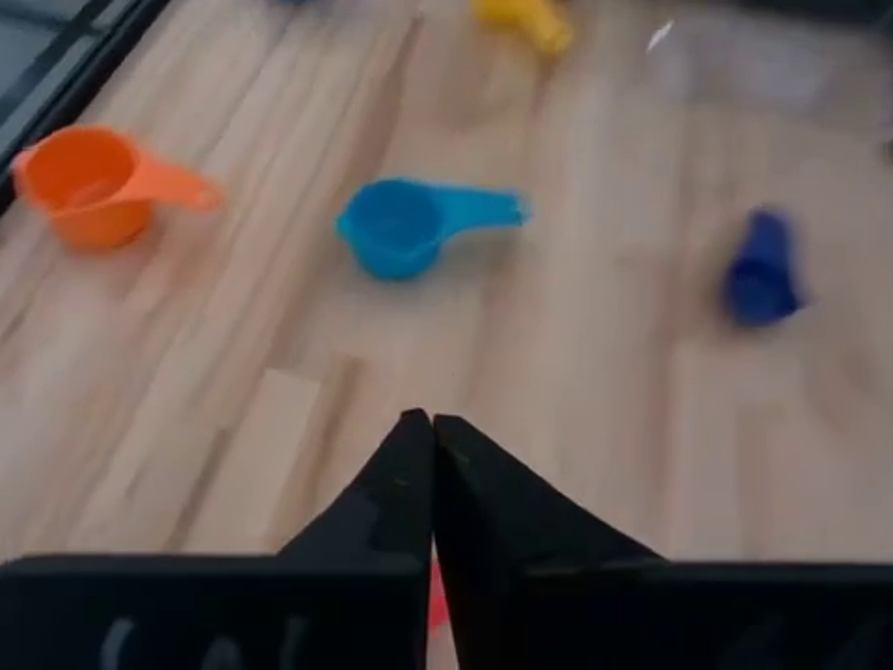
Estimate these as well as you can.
[request] Is the blue cup at column 761, row 298 less than 8.2 cm wide?
[reply] Yes.
[request] To put the orange cup at column 92, row 177 where the blue cup at column 761, row 298 is, should it go right or left in the photo?
[reply] Right.
[request] If someone slid the orange cup at column 92, row 177 over to the blue cup at column 761, row 298, would it travel up or down in the frame?
[reply] Down.
